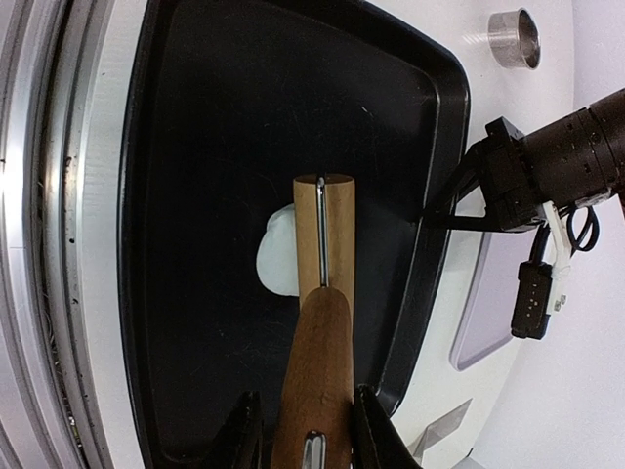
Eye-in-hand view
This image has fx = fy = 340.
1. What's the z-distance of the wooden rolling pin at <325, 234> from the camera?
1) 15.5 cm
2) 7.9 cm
1
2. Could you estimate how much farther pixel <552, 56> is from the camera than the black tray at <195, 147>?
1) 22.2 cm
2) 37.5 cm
1
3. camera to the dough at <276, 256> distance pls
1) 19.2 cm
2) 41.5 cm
1
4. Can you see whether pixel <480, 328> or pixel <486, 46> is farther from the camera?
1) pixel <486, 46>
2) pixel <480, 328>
2
